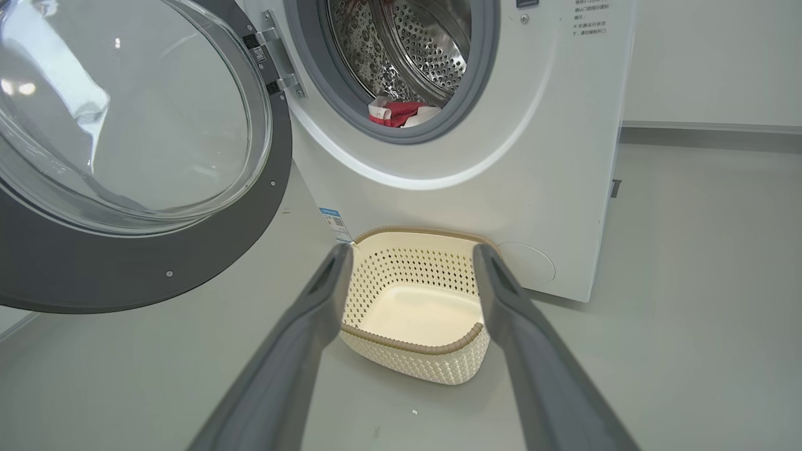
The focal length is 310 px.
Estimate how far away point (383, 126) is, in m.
0.46
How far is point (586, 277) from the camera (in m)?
0.41
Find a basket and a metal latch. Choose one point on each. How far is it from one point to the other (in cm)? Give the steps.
Basket: at (413, 321), depth ≈ 51.8 cm
Metal latch: at (268, 38), depth ≈ 41.6 cm
Gap across the image ≈ 46.3 cm
Depth gap = 51.8 − 41.6 = 10.2 cm
Total distance = √(gap across the image² + depth gap²) = √(46.3² + 10.2²) = 47.4 cm
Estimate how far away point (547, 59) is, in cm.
27.9
